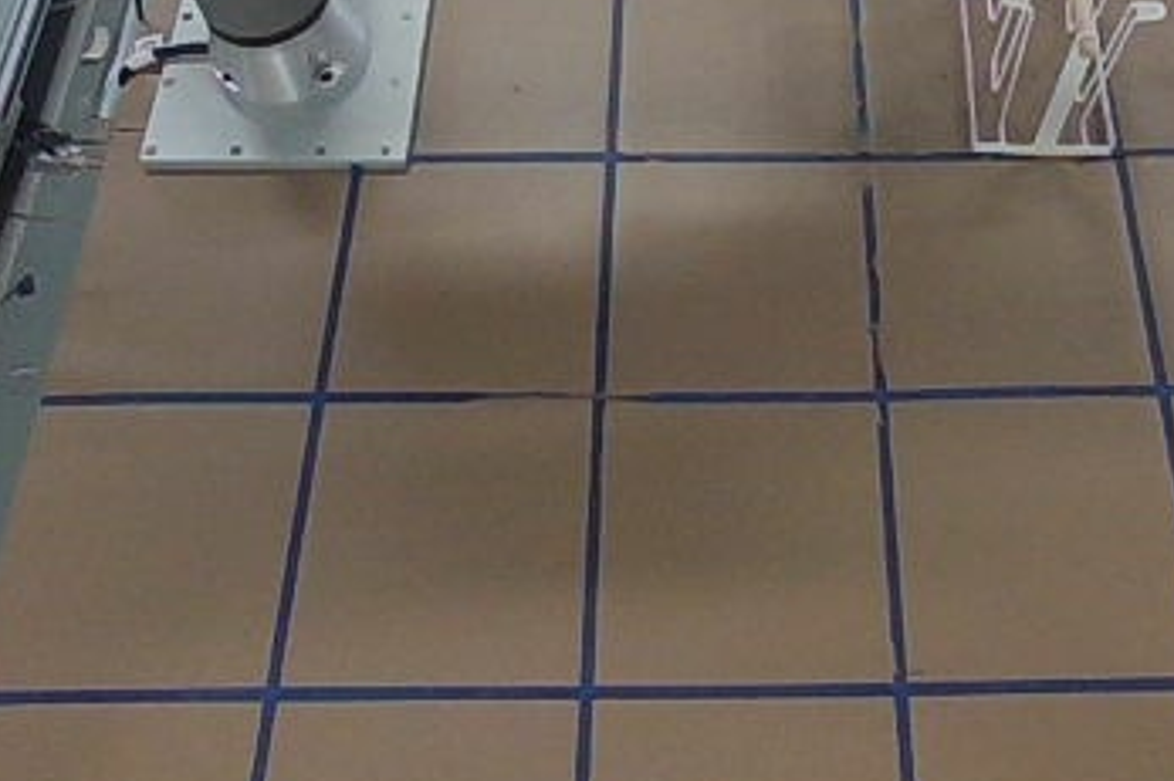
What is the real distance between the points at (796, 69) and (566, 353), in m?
0.37
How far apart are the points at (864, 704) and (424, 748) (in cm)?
33.2
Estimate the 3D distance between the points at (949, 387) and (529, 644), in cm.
40.3
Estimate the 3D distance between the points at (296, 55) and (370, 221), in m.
0.17
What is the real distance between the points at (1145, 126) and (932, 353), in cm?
32.3
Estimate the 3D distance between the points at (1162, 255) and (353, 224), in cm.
74.1
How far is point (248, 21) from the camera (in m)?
1.09
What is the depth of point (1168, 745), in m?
0.92
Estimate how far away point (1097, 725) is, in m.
0.93
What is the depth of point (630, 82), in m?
1.23
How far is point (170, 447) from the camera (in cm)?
104.6
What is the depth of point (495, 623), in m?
0.97
